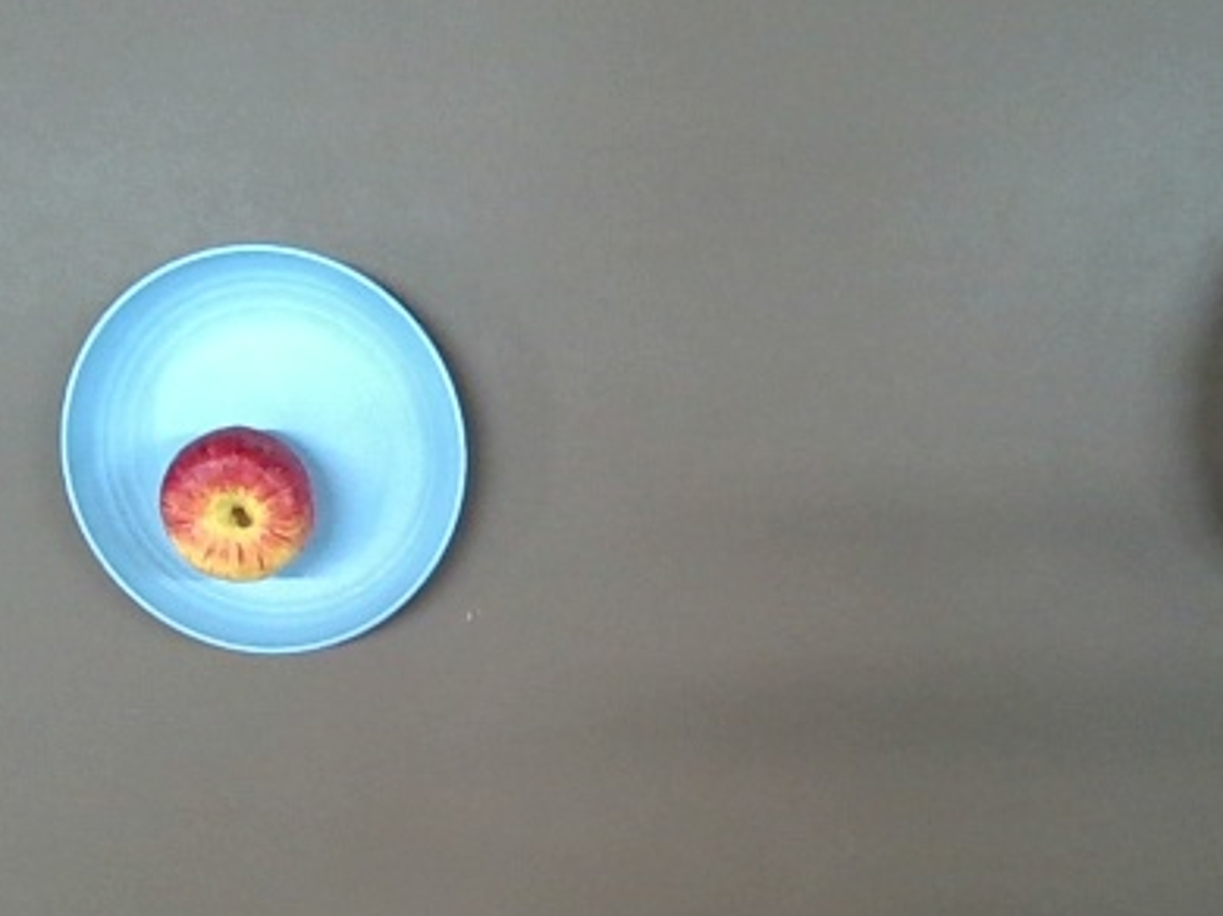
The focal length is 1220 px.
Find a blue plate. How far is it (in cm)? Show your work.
Location: (274, 340)
Edge pixels: (264, 246), (264, 650)
Apparent span = 650 - 246 = 404 px
True span ≈ 19.8 cm
Distance from the camera = focal length × true span / apparent span = 1220 × 19.8 / 404 = 59.8 cm
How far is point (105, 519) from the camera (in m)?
0.61
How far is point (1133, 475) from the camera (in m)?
0.62
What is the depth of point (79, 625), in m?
0.64
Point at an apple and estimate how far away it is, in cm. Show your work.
Location: (236, 512)
Edge pixels: (161, 505), (312, 505)
Apparent span = 312 - 161 = 151 px
True span ≈ 6.8 cm
Distance from the camera = focal length × true span / apparent span = 1220 × 6.8 / 151 = 54.9 cm
